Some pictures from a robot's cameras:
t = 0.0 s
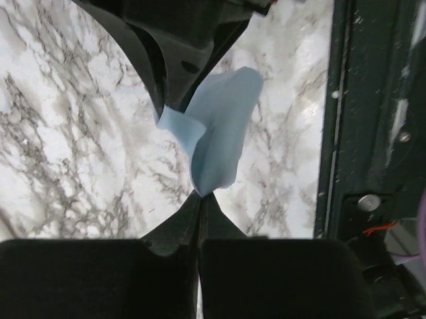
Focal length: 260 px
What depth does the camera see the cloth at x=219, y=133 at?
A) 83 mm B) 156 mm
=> B
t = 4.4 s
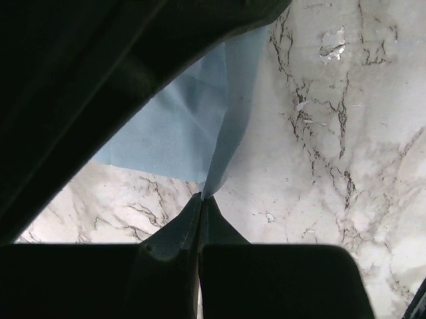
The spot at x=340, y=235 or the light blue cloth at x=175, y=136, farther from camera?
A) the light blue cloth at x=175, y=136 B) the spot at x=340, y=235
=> B
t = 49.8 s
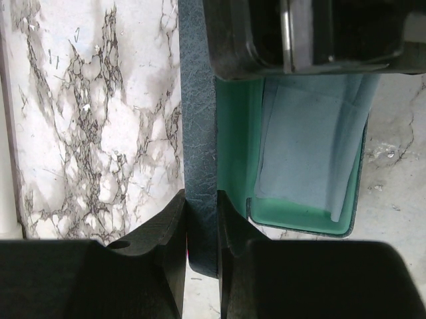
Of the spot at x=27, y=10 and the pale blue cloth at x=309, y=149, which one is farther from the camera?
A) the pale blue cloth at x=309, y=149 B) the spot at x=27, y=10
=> B
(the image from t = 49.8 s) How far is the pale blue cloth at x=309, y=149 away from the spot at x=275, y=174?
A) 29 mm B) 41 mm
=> A
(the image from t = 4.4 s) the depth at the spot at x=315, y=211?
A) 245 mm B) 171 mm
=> B
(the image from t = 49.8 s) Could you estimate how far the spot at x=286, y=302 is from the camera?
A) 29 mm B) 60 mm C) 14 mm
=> A
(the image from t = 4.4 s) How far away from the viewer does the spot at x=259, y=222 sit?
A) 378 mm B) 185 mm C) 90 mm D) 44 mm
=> B
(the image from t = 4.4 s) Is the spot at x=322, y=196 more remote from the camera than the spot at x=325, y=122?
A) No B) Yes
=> B
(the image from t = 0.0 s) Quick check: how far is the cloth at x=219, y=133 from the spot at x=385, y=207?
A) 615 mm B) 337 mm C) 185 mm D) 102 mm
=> B
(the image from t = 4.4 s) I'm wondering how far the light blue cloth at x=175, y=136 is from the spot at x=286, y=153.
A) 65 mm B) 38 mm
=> A
